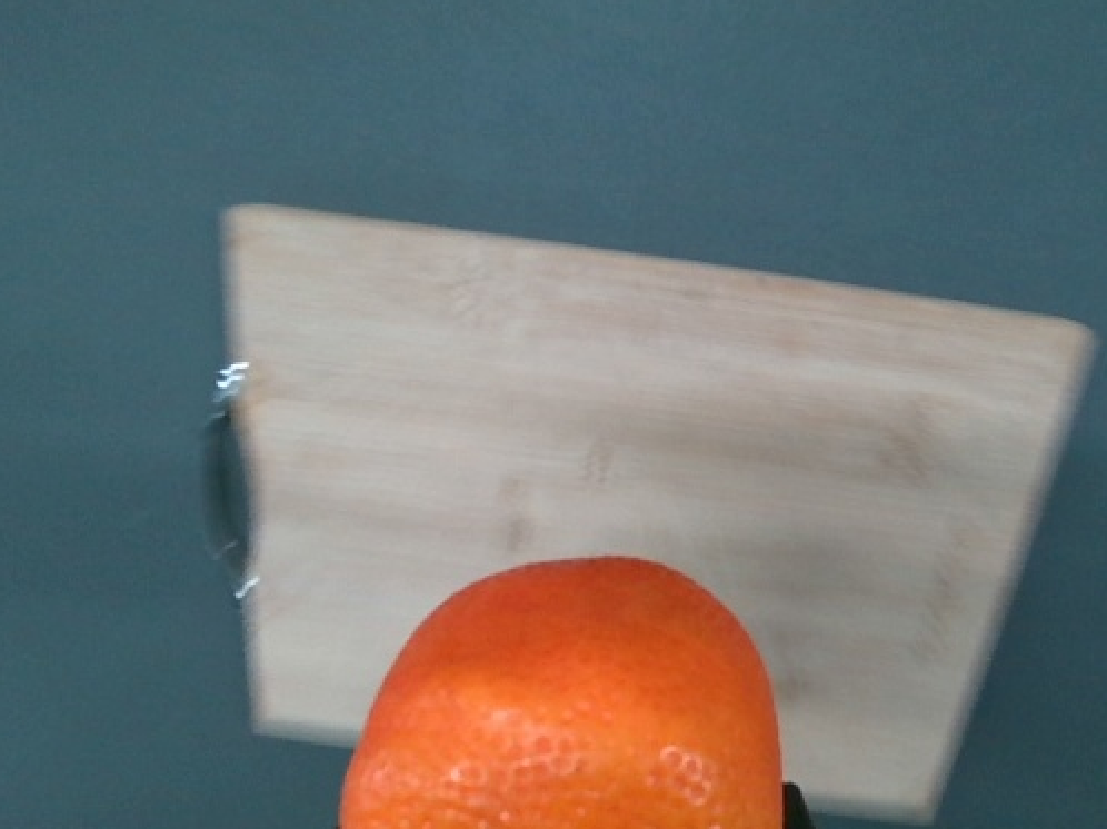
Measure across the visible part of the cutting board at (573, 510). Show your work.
Physical size ≈ 32.9 cm
Edges: (247, 465), (1017, 572)
Size in the image = √((1017 − 247)² + (572 − 465)²) = 777 px
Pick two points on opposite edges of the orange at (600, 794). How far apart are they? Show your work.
Physical size ≈ 6.1 cm
Edges: (343, 794), (781, 794)
Size in the image = 781 − 343 = 438 px
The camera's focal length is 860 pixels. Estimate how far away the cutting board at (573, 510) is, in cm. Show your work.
Depth = focal length × physical size ÷ size in the image = 860 × 32.9 ÷ 777 = 36.4 cm
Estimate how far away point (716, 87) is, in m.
0.309
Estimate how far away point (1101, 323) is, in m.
0.336
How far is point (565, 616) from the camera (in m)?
0.124
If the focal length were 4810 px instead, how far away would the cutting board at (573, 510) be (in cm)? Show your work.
Depth = focal length × physical size ÷ size in the image = 4810 × 32.9 ÷ 777 = 203.7 cm
